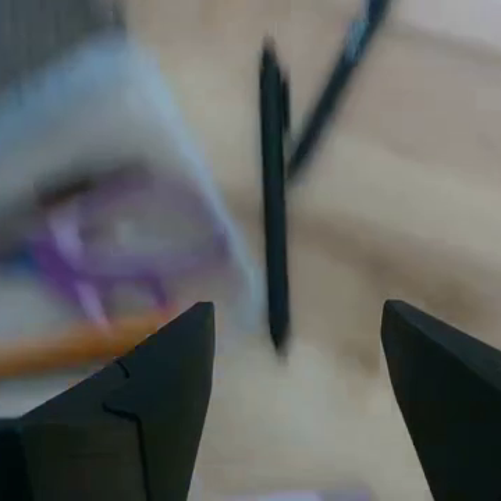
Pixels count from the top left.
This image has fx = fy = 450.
What's the offset between my fingertips and the black pen located at (272,196), per axis of my own frame? 0.9 centimeters to the left, 0.5 centimeters up, 11.4 centimeters forward.
